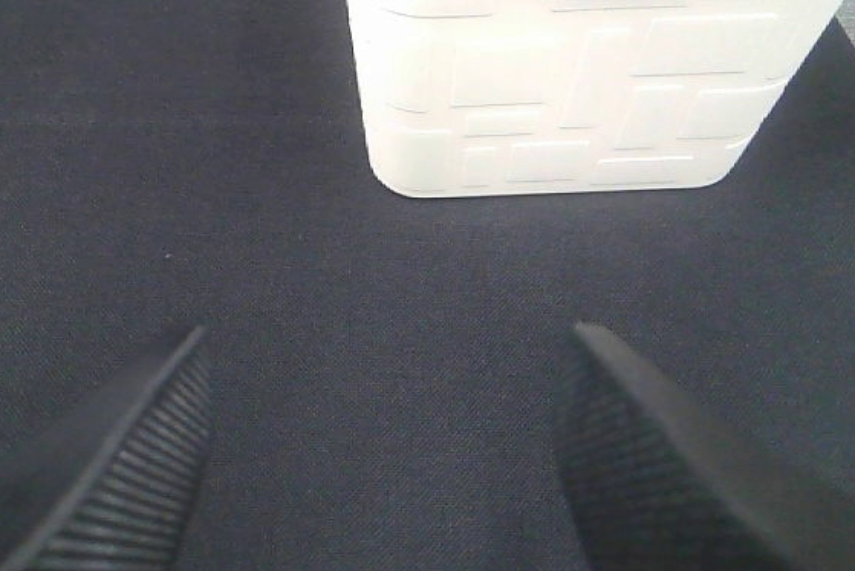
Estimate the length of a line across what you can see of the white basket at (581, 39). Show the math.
Actual size ≈ 21.2 cm
Edge pixels: (349, 19), (831, 19)
Size in the image = 831 - 349 = 482 px
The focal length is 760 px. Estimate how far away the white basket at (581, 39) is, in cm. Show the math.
Distance from the camera = focal length · actual size / size in the image = 760 · 21.2 / 482 = 33.4 cm
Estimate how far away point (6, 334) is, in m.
0.398
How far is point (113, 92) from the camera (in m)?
0.499
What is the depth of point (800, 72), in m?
0.518
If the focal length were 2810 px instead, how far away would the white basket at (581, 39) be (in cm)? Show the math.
Distance from the camera = focal length · actual size / size in the image = 2810 · 21.2 / 482 = 123.6 cm
